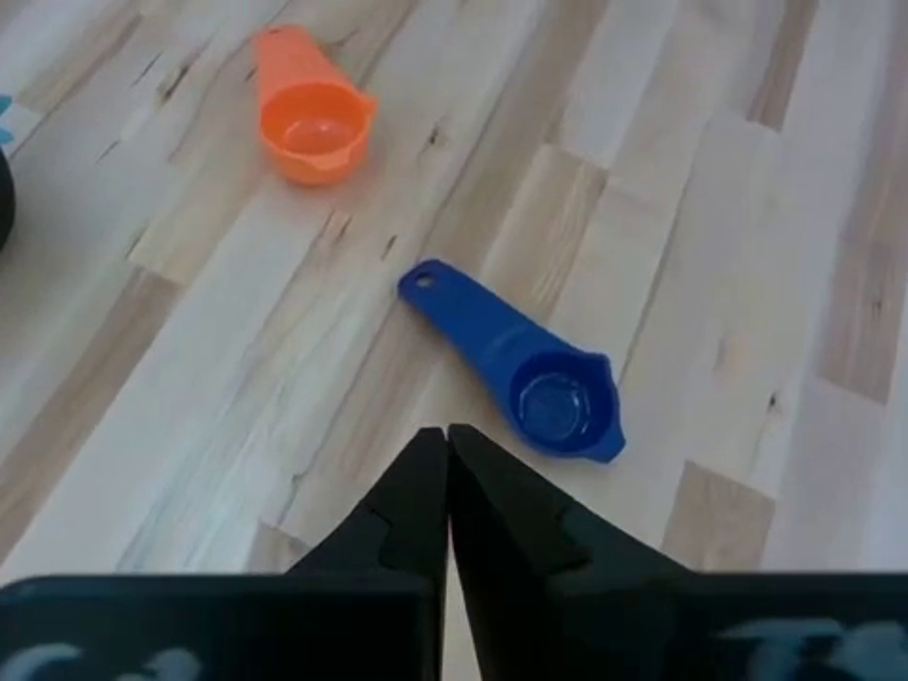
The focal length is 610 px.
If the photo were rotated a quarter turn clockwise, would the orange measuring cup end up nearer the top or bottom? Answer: top
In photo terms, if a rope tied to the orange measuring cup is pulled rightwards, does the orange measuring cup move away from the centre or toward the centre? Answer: toward the centre
